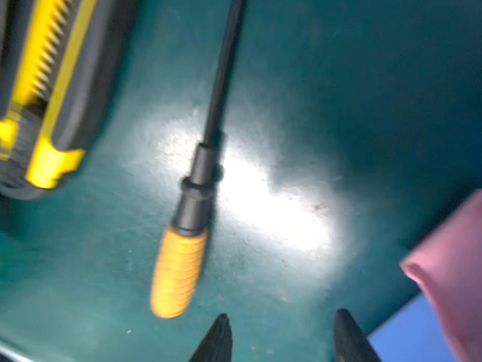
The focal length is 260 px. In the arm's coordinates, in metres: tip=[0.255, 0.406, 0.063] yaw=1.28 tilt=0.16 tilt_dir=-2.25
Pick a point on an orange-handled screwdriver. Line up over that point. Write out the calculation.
Orange-handled screwdriver: at (187, 231)
Spot straight below the gripper: (286, 250)
Gap right in the picture: about -0.049 m
Gap up in the picture: about 0.014 m
Picture right, in the arm's axes = (cos(yaw), sin(yaw)) = (cos(1.28), sin(1.28)) = (0.287, 0.958)
Picture up, in the arm's axes = (-sin(yaw), cos(yaw)) = (-0.958, 0.287)
Move = gap right * picture right + gap up * picture up = -0.049 * (0.287, 0.958) + 0.014 * (-0.958, 0.287) = (-0.027, -0.043) m
Goal = tip + move = (0.255, 0.406) + (-0.027, -0.043) = (0.228, 0.363) m
Distance to move = sqrt((-0.027)^2 + (-0.043)^2) = 0.051 m
Already lined up (within 0.02 m)? 0.051 >= 0.02, so no
